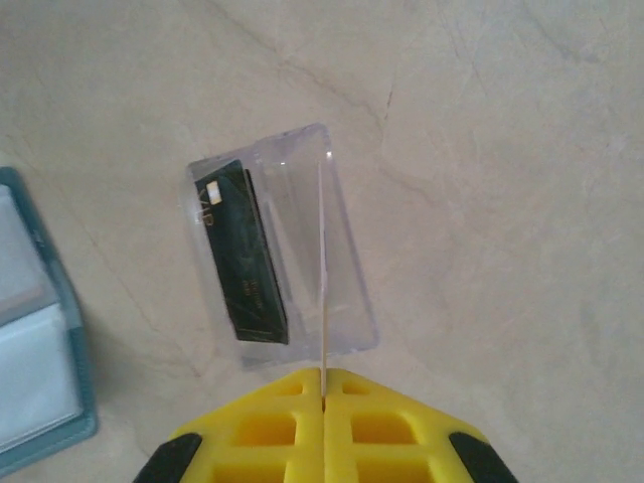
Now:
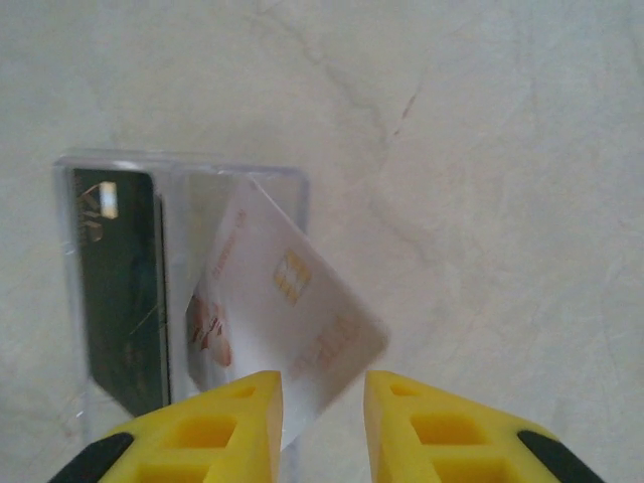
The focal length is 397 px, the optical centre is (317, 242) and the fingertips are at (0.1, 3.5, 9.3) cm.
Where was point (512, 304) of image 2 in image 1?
[511, 225]
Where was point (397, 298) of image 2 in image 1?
[418, 234]
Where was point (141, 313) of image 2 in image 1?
[250, 253]
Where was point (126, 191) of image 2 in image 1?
[224, 182]
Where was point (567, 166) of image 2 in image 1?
[518, 115]
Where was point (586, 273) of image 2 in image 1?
[564, 190]
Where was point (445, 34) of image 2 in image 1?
[402, 49]
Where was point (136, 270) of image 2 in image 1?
[240, 229]
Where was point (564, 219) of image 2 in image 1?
[530, 153]
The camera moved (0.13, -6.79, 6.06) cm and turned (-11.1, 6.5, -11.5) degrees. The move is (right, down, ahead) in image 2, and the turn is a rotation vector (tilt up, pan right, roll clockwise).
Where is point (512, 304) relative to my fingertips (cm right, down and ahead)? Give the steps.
In image 1: (511, 225)
Lens distortion: small
Corrected for the turn = (511, 225) rotated by (11.1, -6.5, 11.5) degrees = (468, 183)
Disparity in y = 183 - 304 = -121 px
Pixels from centre = 183 - 242 = -59 px
Depth = (focal length × move down - pixels from centre × move ahead) / disparity = (397 × (-6.79) - (-59) × 6.06) / (-121) = (-2695.63 - (-357.54)) / (-121) = -2338.09 / (-121) = 19.3 cm
Right of the camera = (x - centre x) × depth / focal length = (512 - 317) × 19.3 / 397 = 9.5 cm
Down from the camera = (y - centre y) × depth / focal length = (304 - 242) × 19.3 / 397 = 3.0 cm
Offset = (right, down, depth) - fingertips = (9.5, 3.0, 19.3) - (0.1, 3.5, 9.3) = (9.4, -0.5, 10.0) cm
Would the fingertips close on that exact spot? no
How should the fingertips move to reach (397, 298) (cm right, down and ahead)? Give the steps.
In image 1: (418, 234)
Lens distortion: small
Corrected for the turn = (418, 234) rotated by (11.1, -6.5, 11.5) degrees = (380, 173)
Disparity in y = 173 - 298 = -125 px
Pixels from centre = 173 - 242 = -69 px
Depth = (focal length × move down - pixels from centre × move ahead) / disparity = (397 × (-6.79) - (-69) × 6.06) / (-125) = (-2695.63 - (-418.14)) / (-125) = -2277.49 / (-125) = 18.2 cm
Right of the camera = (x - centre x) × depth / focal length = (397 - 317) × 18.2 / 397 = 3.7 cm
Down from the camera = (y - centre y) × depth / focal length = (298 - 242) × 18.2 / 397 = 2.6 cm
Offset = (right, down, depth) - fingertips = (3.7, 2.6, 18.2) - (0.1, 3.5, 9.3) = (3.6, -0.9, 8.9) cm
Would the fingertips close on that exact spot? no
